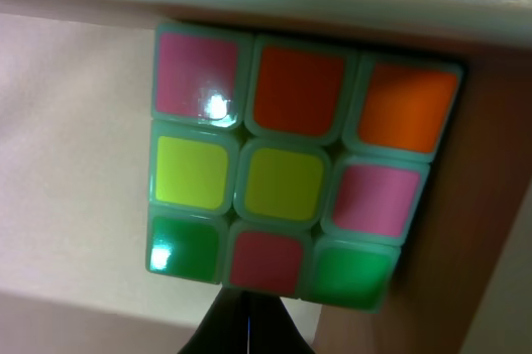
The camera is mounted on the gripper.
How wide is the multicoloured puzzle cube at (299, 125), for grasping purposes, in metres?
Approximately 0.055 m.
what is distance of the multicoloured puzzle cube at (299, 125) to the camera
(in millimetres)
61 mm or so.
